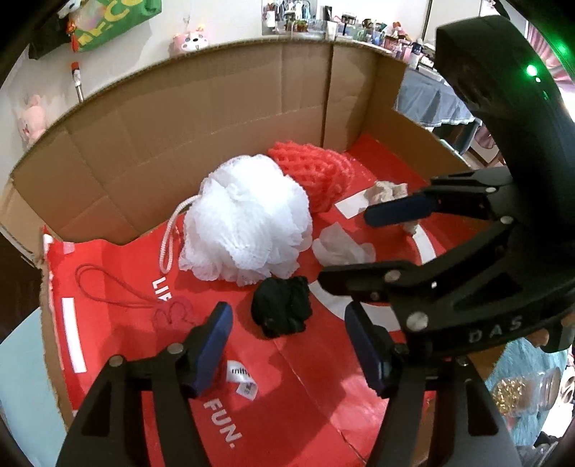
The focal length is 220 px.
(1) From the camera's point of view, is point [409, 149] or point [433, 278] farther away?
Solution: Point [409, 149] lies farther out.
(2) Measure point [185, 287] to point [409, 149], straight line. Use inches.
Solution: The distance is about 10.1 inches.
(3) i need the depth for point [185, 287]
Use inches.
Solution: Maybe 6.2 inches.
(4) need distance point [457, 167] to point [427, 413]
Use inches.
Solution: They're about 8.4 inches apart.
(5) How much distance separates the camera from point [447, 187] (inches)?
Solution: That's 4.5 inches.
